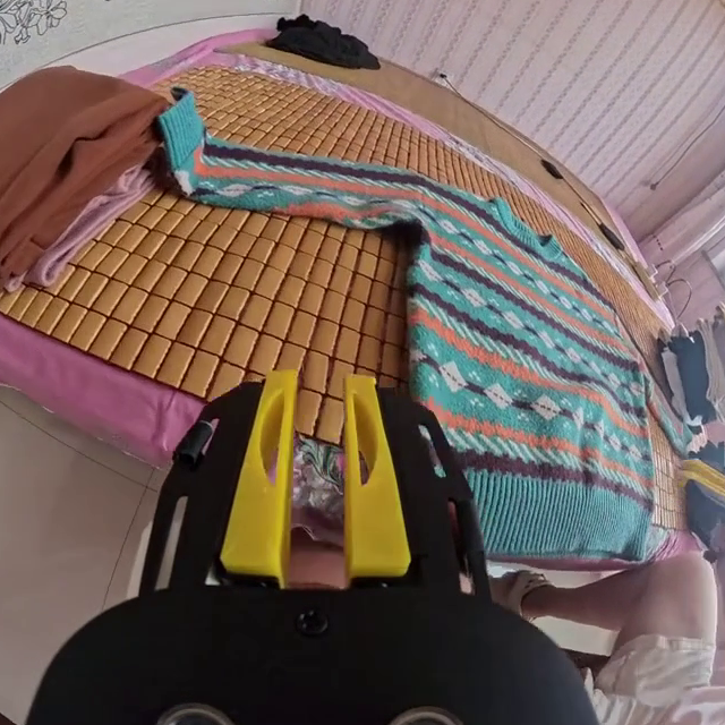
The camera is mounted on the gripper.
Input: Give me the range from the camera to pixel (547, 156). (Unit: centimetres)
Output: 145.3 cm
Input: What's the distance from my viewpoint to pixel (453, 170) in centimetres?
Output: 71.9 cm
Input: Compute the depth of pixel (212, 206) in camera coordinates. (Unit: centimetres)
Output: 36.4 cm
